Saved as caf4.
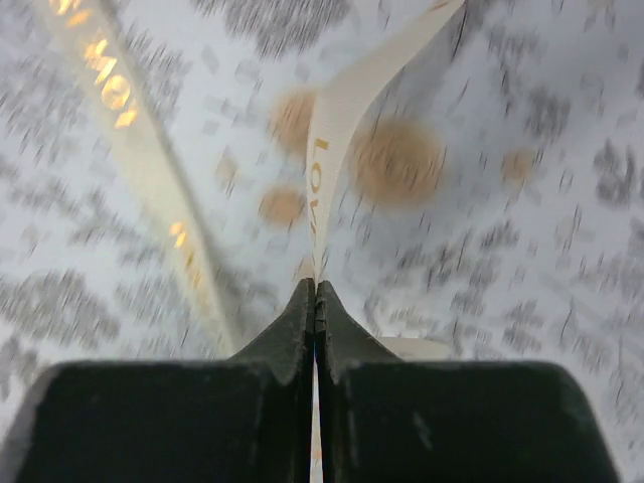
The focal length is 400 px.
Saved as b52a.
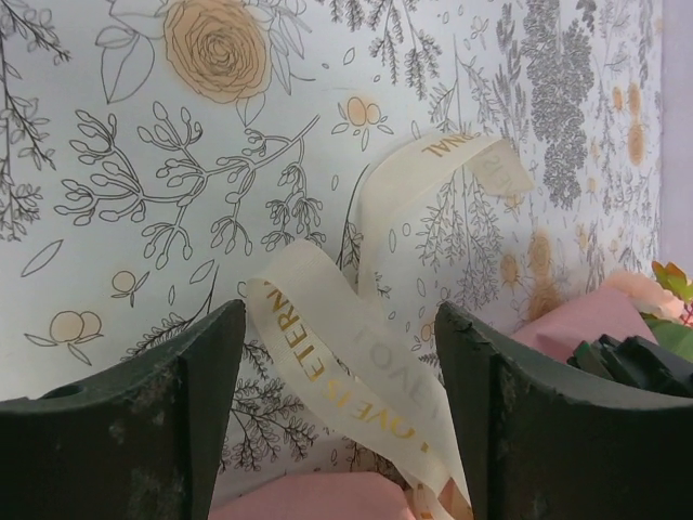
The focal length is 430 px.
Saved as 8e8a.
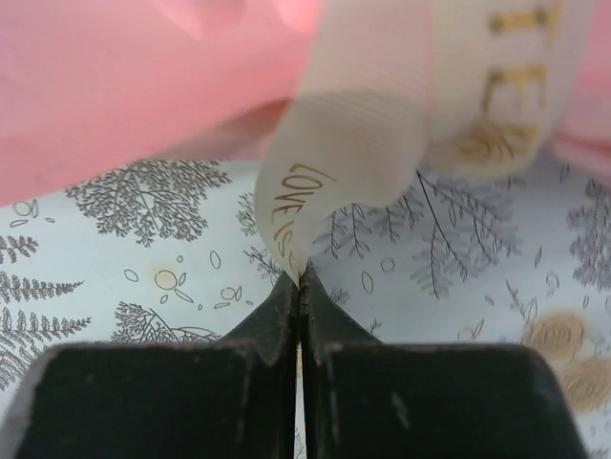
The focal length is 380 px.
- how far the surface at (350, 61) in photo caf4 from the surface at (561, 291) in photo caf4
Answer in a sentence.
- Going straight from the surface at (350, 61) in photo caf4 to the surface at (561, 291) in photo caf4 covers 15.2 cm.
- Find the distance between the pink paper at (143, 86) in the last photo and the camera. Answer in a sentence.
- The pink paper at (143, 86) in the last photo has a depth from the camera of 12.0 cm.
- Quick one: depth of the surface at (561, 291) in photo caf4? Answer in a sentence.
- The estimated depth of the surface at (561, 291) in photo caf4 from the camera is 19.7 cm.
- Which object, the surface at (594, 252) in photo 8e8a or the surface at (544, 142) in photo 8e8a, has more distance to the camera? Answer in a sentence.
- Checking the surface at (594, 252) in photo 8e8a against the surface at (544, 142) in photo 8e8a, the farther from the camera turns out to be the surface at (594, 252) in photo 8e8a.
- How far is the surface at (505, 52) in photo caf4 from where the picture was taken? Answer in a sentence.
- From where the picture was taken, the surface at (505, 52) in photo caf4 is about 15.0 cm away.
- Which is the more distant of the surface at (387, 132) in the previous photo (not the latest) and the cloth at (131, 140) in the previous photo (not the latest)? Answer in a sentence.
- Given the surface at (387, 132) in the previous photo (not the latest) and the cloth at (131, 140) in the previous photo (not the latest), the farther one from the lens is the surface at (387, 132) in the previous photo (not the latest).
